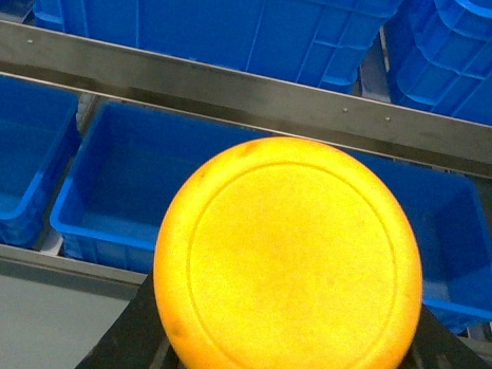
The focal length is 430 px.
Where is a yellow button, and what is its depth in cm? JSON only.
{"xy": [287, 250], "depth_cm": 6.7}
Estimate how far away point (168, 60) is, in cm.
49.3
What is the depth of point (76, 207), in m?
0.859
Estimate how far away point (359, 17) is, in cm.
43.3
